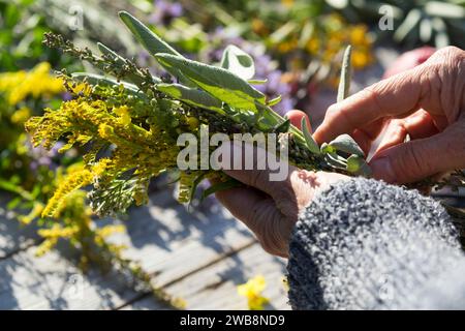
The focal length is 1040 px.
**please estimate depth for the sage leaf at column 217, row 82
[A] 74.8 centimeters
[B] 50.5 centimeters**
A

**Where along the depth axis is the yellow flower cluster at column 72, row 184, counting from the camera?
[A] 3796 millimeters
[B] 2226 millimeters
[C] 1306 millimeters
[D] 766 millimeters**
D

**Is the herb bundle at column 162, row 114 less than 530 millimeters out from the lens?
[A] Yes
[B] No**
B

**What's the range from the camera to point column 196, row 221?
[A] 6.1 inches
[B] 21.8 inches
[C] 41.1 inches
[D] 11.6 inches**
C

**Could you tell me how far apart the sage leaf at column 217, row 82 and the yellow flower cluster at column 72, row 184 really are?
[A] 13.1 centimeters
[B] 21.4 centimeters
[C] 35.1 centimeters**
A

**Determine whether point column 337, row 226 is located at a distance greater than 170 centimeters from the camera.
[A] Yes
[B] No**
B

